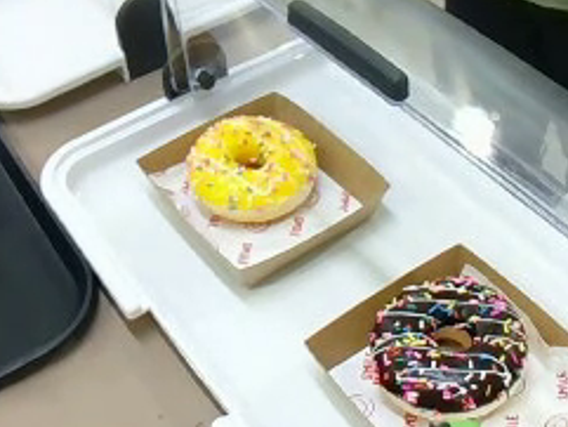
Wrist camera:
What's the minimum gripper opening that fits around the yellow donut at column 248, row 163?
1) 9.1cm
2) 4.3cm
1)
How far does the yellow donut at column 248, row 163 lie from the point of view of this shot?
1) 43.5cm
2) 62.5cm
2)
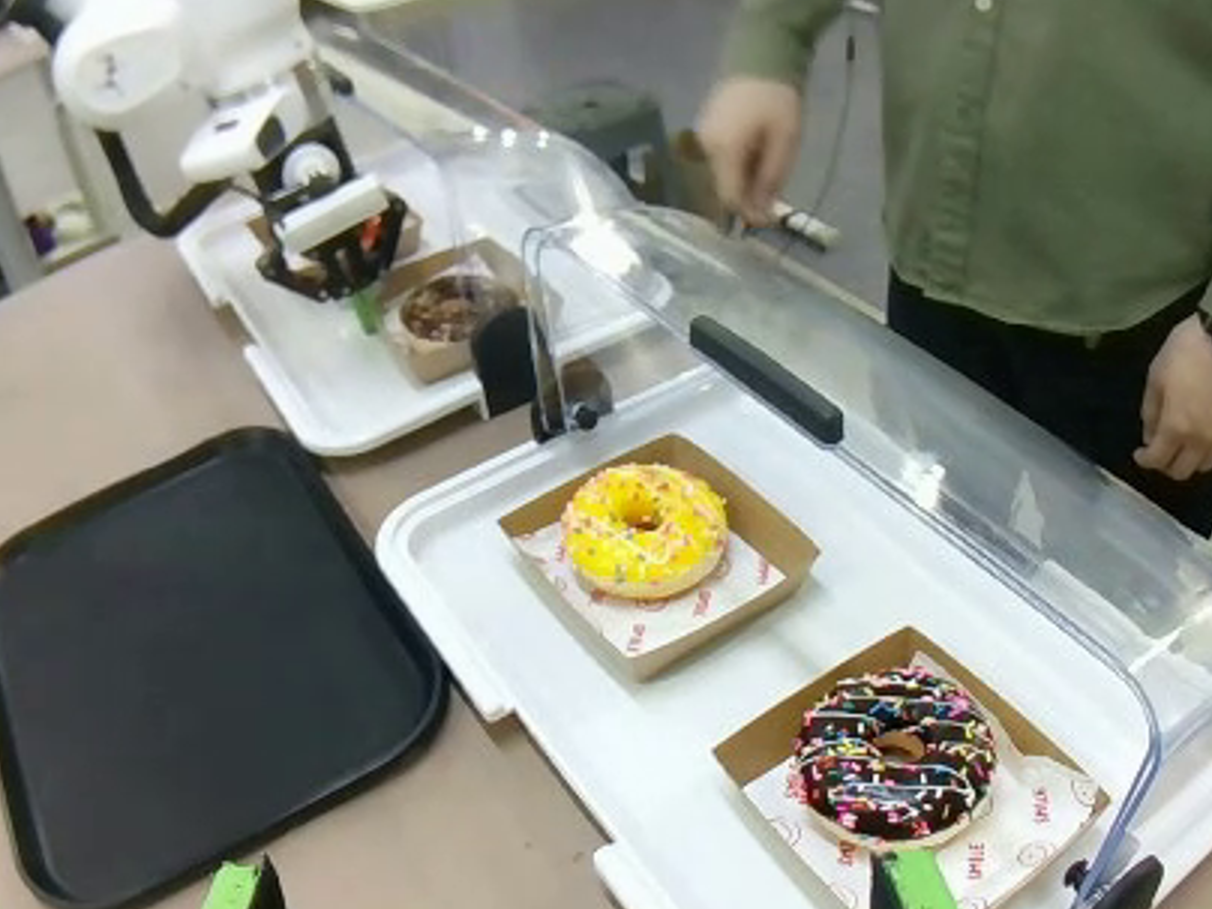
What's the minimum gripper opening that fits around the donut at column 640, row 523?
1) 5.1cm
2) 8.9cm
2)
How far does the shallow brown cardboard box at column 754, row 517 lie from the point of view of this shot?
1) 40.3cm
2) 62.4cm
2)
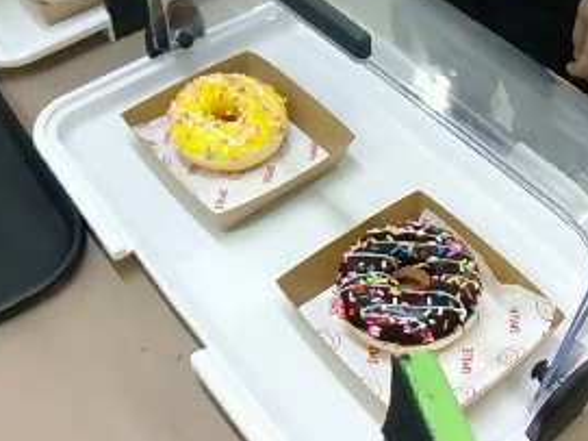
How far does the shallow brown cardboard box at column 57, row 7 lie from the point of view of this shot?
1) 76.9cm
2) 136.3cm
1)
